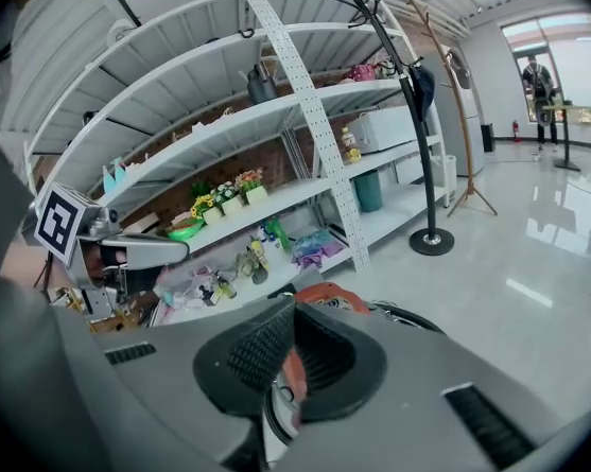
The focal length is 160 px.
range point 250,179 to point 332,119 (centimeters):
98.2
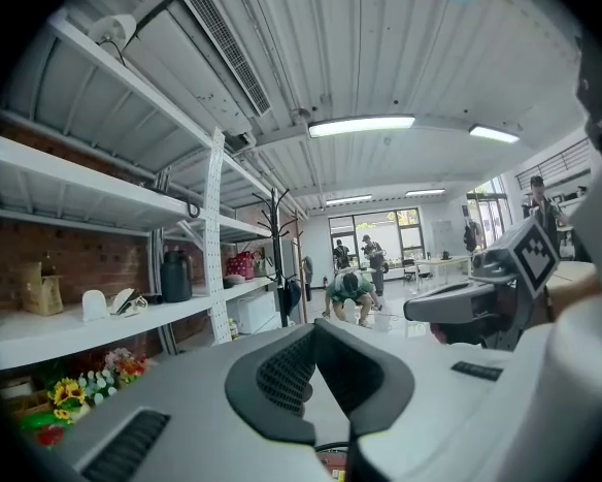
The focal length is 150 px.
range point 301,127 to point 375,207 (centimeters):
408.8
